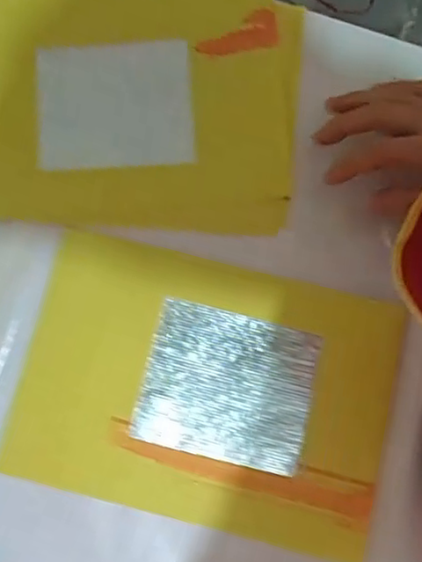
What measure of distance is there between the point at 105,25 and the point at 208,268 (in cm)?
19.0

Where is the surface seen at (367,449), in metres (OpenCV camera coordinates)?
(0.097, 0.104, 0.401)

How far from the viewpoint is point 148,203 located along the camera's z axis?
16.62 inches

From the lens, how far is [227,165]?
42.6cm

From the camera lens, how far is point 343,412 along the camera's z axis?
40.4 cm

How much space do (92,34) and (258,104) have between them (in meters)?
0.131

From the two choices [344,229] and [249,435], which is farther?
[344,229]

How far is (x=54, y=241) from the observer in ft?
1.396

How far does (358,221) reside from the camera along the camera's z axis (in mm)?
460

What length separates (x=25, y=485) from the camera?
0.399 m

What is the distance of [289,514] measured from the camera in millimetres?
396

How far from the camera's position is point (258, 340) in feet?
1.352

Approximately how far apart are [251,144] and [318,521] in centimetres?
24.2

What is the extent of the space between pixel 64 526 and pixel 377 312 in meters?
0.233

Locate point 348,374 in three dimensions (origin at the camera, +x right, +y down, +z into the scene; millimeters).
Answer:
(87, 58, 406)

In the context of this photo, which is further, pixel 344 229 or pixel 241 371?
pixel 344 229

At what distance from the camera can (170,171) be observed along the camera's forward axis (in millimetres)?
426

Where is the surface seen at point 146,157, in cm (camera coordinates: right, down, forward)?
(-4.4, -8.3, 42.6)

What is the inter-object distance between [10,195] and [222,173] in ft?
0.464

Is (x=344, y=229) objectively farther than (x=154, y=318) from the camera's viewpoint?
Yes

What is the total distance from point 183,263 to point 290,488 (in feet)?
0.508
